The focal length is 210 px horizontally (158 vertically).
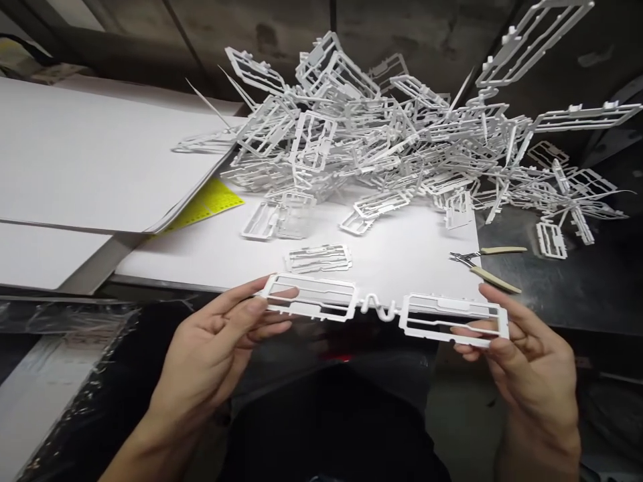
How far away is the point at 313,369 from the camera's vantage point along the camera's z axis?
1.414 feet

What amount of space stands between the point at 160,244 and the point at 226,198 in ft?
0.41

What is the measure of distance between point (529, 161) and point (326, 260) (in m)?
0.58

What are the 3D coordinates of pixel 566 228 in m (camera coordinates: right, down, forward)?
(0.459, -0.032, 0.313)

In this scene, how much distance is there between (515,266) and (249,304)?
38.6 centimetres

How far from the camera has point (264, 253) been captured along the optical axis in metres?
0.33

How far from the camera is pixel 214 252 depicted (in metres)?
0.33

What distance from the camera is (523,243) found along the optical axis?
1.025ft

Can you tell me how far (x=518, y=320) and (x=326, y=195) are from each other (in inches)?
12.94

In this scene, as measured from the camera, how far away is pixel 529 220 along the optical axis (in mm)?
331

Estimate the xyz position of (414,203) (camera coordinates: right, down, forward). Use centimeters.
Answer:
(16.7, -9.2, 36.0)

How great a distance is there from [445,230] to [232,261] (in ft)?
1.08

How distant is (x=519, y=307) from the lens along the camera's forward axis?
0.15 meters

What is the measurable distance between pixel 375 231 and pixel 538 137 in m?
0.51

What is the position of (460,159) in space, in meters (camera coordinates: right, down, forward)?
(0.219, -0.173, 0.298)

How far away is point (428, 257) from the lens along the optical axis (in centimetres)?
30.3

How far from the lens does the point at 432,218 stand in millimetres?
340

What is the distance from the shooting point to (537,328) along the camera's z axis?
148mm
